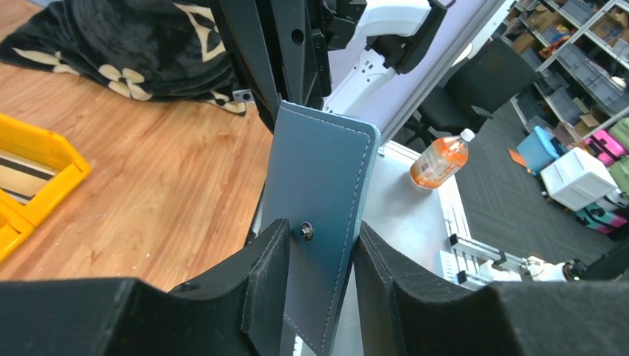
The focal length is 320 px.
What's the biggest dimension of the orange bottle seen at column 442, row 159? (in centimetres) roughly 20.6 cm
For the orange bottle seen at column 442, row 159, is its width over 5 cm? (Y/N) Y
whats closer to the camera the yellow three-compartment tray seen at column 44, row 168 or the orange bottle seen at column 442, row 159 the yellow three-compartment tray
